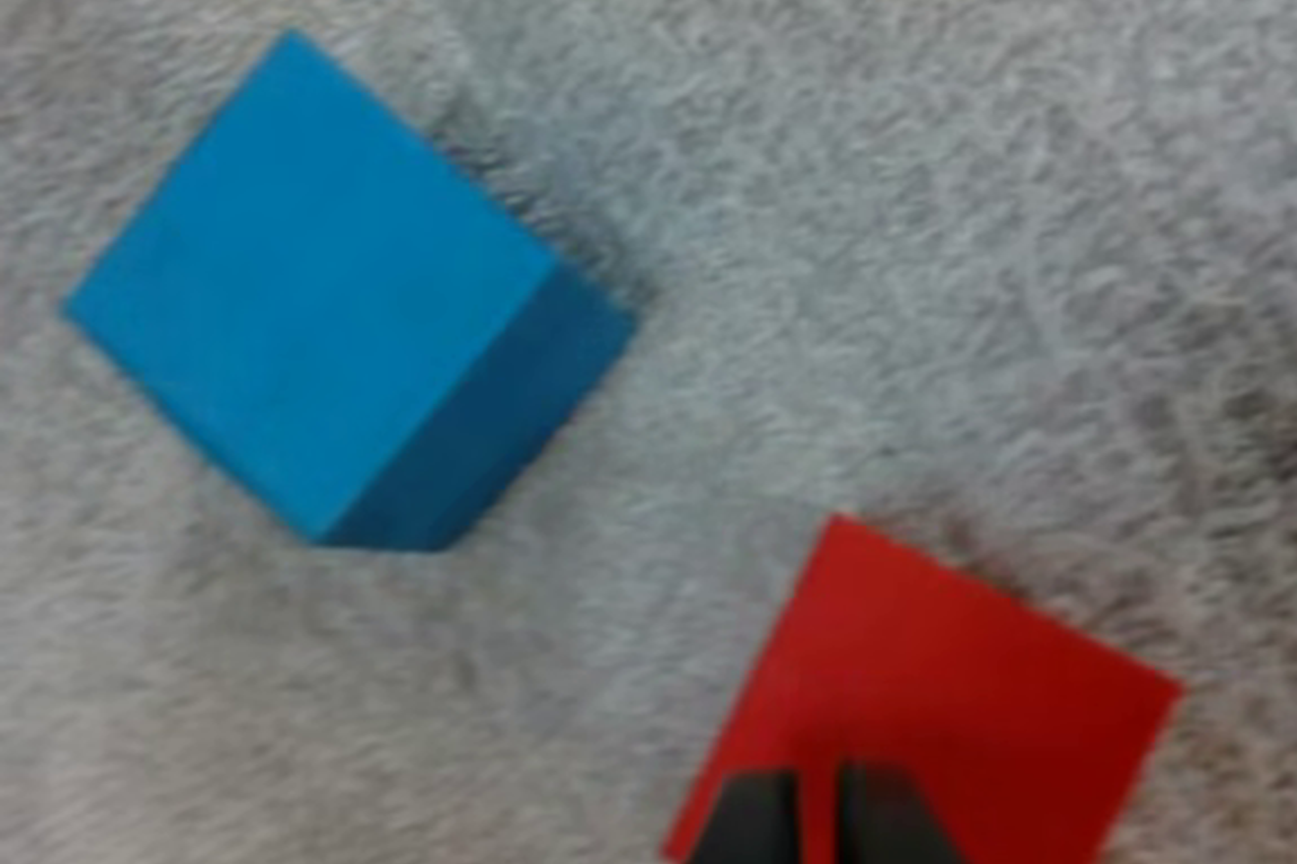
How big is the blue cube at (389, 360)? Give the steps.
Real size ≈ 5.0 cm
Endpoints: (169, 170), (517, 471)
Size in the image = sqrt((517 - 169)^2 + (471 - 170)^2) = 460 px
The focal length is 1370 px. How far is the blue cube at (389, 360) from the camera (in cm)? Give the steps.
Distance = focal length * real size / size in the image = 1370 * 5.0 / 460 = 14.9 cm
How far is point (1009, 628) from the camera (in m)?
0.131
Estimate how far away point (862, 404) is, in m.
0.168
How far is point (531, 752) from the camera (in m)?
0.172
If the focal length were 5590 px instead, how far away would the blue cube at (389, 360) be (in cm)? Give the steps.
Distance = focal length * real size / size in the image = 5590 * 5.0 / 460 = 60.8 cm
